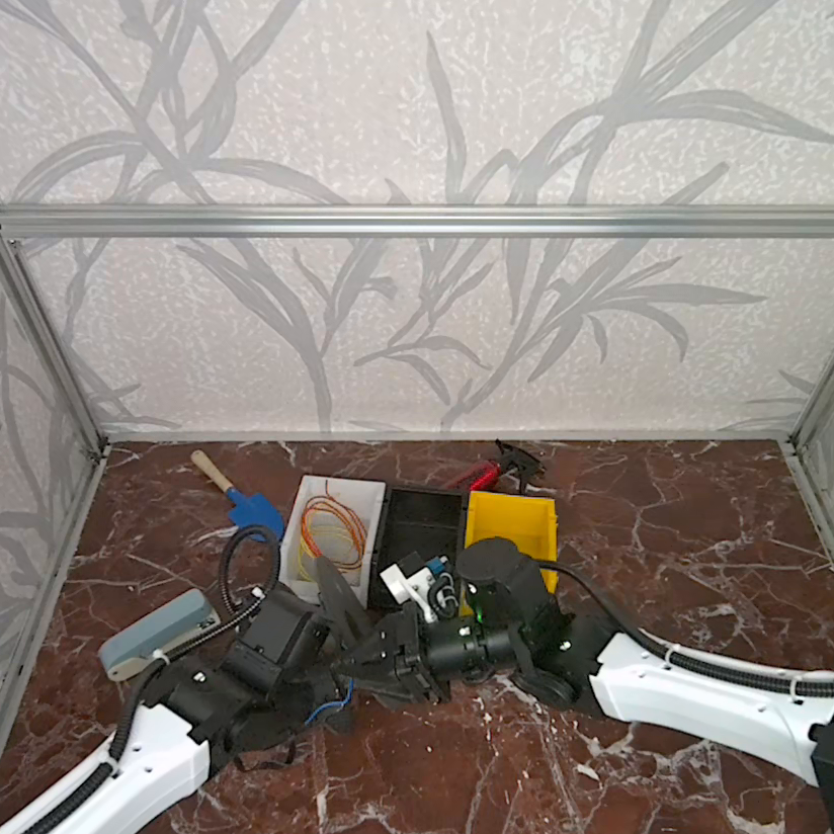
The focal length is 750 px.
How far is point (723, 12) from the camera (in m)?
0.811
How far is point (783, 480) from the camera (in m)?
1.195
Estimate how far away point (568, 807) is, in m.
0.860
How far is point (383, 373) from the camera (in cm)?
119.1
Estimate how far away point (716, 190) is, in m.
0.962
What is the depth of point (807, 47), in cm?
83.5
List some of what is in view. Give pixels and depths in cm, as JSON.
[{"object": "aluminium frame profile", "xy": [826, 224], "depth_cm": 96.2}]
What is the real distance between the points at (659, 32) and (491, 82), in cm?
18.9
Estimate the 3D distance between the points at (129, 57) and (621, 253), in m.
0.658
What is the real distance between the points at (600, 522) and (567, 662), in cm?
54.5
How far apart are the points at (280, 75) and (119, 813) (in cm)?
78.3
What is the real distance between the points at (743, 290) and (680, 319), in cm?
9.2
